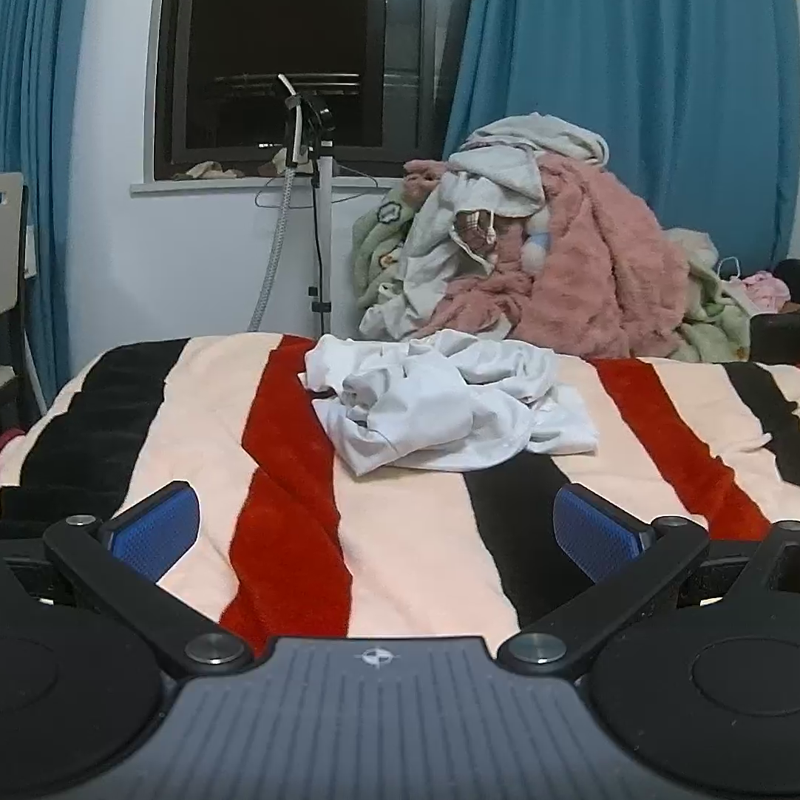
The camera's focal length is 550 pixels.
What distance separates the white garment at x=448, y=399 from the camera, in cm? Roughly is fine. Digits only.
46
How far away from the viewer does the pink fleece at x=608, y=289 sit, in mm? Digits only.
1156
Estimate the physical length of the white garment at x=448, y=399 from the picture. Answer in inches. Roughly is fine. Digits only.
11
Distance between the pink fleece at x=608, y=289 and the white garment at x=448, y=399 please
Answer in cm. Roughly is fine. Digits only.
85
